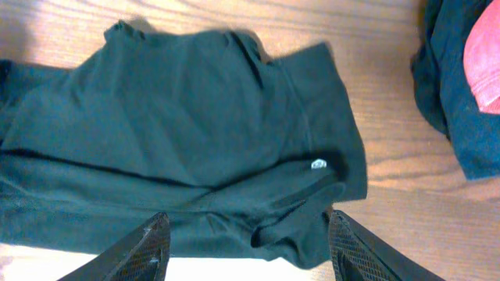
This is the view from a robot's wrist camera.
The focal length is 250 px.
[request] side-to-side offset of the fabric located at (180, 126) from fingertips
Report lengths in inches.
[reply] 3.8 inches to the left or so.
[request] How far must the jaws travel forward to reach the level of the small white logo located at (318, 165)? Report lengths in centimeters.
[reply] Approximately 18.8 centimeters.
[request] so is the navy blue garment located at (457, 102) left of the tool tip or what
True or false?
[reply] false
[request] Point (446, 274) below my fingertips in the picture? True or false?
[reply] True.
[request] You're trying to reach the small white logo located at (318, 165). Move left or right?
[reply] Right, judging by the image.
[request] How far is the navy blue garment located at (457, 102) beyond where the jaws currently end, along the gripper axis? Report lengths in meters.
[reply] Around 0.178 meters to go.
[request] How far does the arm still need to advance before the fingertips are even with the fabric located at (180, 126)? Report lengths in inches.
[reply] Around 10.3 inches forward.
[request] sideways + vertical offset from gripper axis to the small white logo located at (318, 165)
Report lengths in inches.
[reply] Go 3.2 inches to the right and 3.2 inches down.
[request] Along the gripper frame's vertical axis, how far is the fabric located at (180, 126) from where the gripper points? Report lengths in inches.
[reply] The TCP, moving up or down in the tool frame to center on the fabric located at (180, 126), needs to go 2.4 inches down.
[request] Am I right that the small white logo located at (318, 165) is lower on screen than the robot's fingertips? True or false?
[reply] False.
